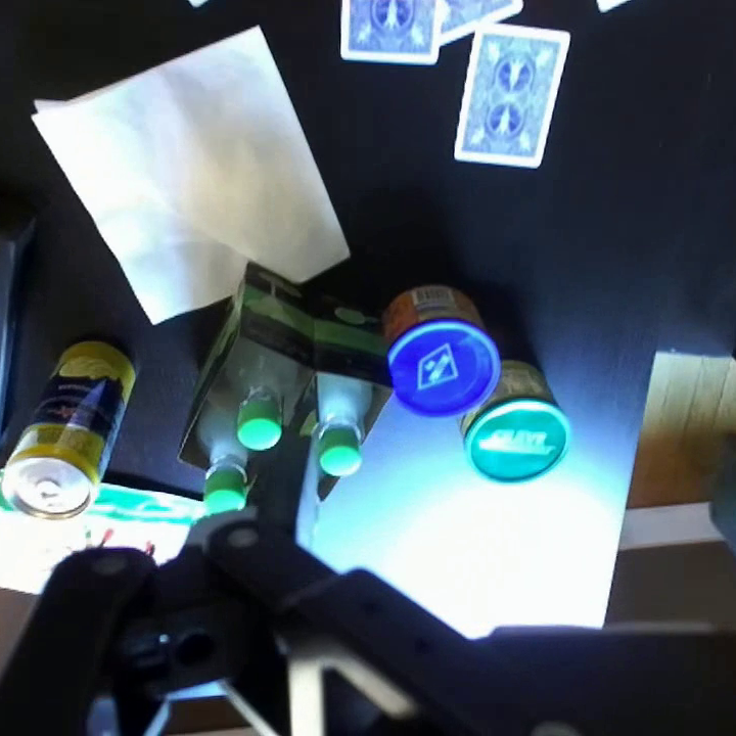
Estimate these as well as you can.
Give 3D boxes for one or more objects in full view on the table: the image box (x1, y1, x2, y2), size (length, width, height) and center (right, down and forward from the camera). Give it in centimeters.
1. yellow beverage can: [2, 340, 136, 519], [5.5, 5.4, 14.6], [-20.3, 3.3, 52.9] cm

